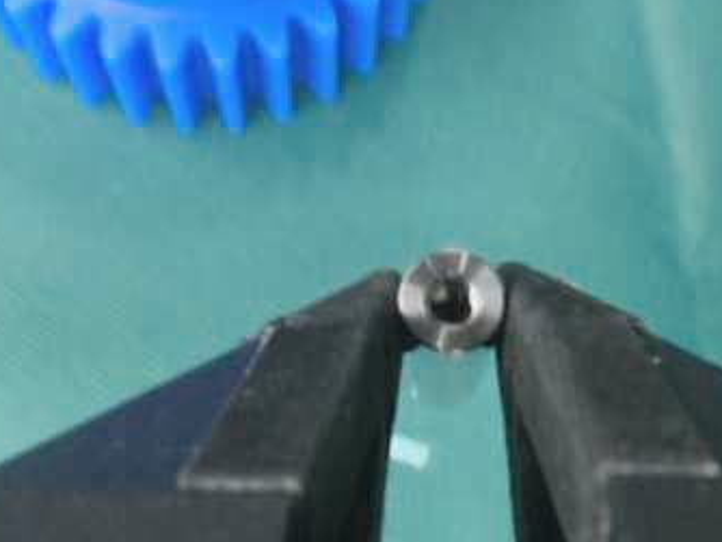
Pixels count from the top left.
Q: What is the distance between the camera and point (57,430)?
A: Looks like 25.2 centimetres.
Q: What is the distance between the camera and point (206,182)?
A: Looks like 26.4 centimetres.
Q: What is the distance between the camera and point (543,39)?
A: Looks like 27.2 centimetres.
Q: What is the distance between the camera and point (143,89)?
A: Looks like 25.7 centimetres.
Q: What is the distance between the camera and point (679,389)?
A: Looks like 10.5 centimetres.
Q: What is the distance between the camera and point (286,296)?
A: Looks like 25.9 centimetres.
